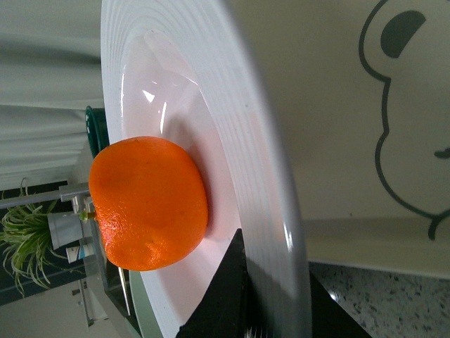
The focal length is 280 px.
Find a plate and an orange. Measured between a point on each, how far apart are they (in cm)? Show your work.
Plate: at (181, 84), depth ≈ 14.9 cm
Orange: at (145, 184), depth ≈ 13.3 cm
Difference across the image ≈ 5.5 cm
Depth difference = 14.9 - 13.3 = 1.6 cm
Straight-line distance = √(difference across the image² + depth difference²) = √(5.5² + 1.6²) = 5.7 cm
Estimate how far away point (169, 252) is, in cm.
13.9
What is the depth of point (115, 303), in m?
0.911
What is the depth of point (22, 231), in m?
1.242
